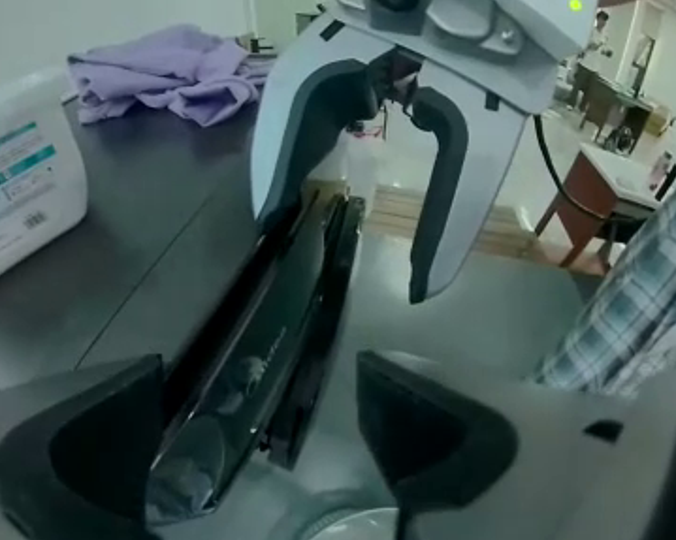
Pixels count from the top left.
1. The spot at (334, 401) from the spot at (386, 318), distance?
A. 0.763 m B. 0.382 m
B. 0.382 m
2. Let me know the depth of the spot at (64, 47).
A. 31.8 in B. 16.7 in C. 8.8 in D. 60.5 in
B. 16.7 in
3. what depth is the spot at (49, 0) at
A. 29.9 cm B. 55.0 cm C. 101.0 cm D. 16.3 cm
A. 29.9 cm
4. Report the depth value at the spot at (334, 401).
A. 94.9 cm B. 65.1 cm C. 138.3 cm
A. 94.9 cm
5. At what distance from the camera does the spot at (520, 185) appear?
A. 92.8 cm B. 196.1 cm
B. 196.1 cm
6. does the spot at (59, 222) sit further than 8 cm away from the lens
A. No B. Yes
B. Yes
